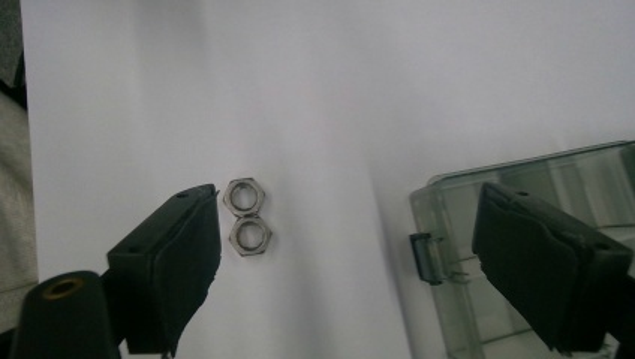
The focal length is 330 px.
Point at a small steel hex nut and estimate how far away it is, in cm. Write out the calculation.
Pixel: (243, 249)
Endpoints: (229, 236), (270, 236)
Size in pixels = 270 - 229 = 41 px
Real size ≈ 2.2 cm
Distance = focal length · real size / size in pixels = 330 · 2.2 / 41 = 17.7 cm
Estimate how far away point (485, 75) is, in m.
0.224
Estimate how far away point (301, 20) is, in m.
0.212
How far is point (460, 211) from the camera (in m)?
0.203
